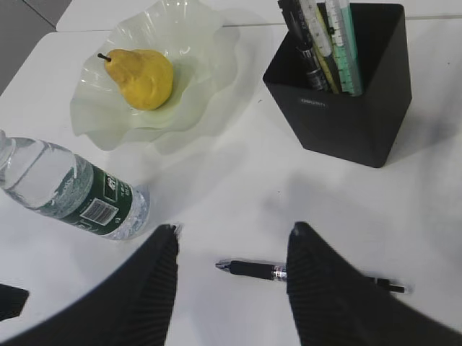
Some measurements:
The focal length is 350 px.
> Relative to where the hand is now, is the ruler @ (345, 53) left or right?
right
> How far is it, along the gripper's heading, from the fingertips to the ruler @ (345, 53)?
16.5cm
> The black pen holder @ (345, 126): how far in front of the fingers, along the direction the hand points?
13.3cm
> How far must you still advance to be level with the yellow pear?
31.8cm
> Looking at the image, does the yellow pear sit to the right of the end effector?
nope
